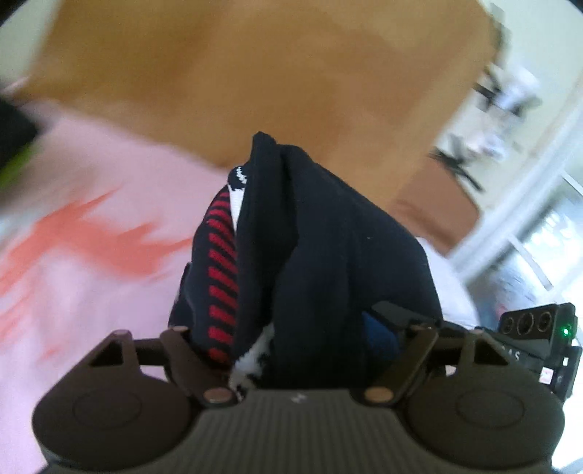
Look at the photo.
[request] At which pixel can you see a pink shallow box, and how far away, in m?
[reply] Not found.
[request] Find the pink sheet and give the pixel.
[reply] x=84, y=263
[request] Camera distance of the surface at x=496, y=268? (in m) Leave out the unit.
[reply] 0.633
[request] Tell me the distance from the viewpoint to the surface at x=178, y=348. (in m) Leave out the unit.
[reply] 0.080
